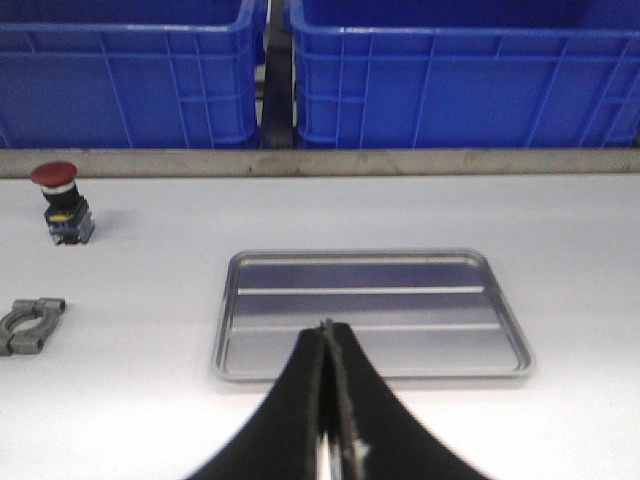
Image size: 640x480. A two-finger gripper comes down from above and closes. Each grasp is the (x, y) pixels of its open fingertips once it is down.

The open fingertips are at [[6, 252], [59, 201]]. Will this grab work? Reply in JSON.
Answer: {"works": false, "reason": "finger_hits_object"}

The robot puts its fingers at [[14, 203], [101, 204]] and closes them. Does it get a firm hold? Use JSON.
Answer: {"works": true}

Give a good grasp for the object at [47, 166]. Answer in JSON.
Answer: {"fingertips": [[27, 207], [96, 190]]}

